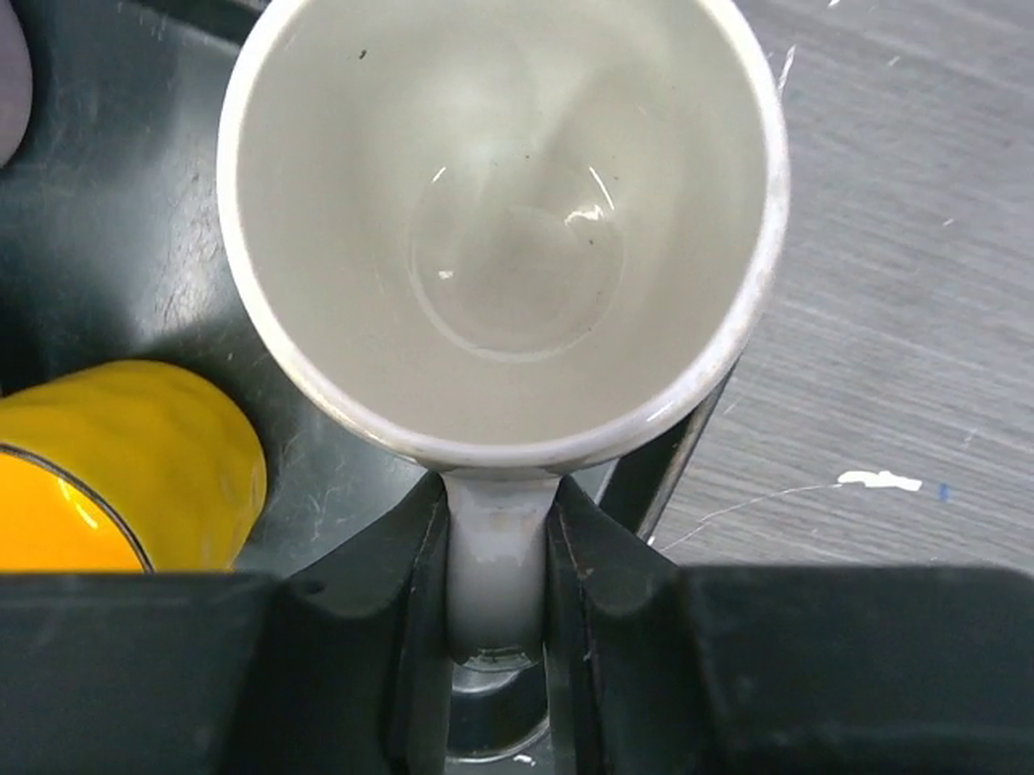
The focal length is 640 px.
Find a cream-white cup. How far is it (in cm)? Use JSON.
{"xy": [504, 210], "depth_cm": 16.2}
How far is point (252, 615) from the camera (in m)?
0.04
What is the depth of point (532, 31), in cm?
11.7
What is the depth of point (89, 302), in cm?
22.2
